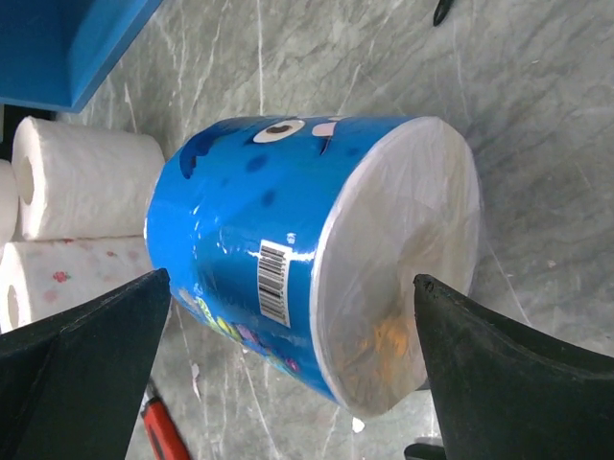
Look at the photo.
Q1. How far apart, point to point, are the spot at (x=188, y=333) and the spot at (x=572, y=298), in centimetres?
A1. It's about 30.3 centimetres.

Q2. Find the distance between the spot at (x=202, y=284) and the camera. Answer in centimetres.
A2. Close to 15.4 centimetres.

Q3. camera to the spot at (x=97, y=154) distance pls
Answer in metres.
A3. It's roughly 0.342 metres from the lens.

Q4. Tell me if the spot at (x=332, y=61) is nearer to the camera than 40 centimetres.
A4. Yes

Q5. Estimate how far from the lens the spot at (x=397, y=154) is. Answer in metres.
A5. Approximately 0.124 metres.

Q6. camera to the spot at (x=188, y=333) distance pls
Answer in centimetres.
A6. I'd say 37.4 centimetres.

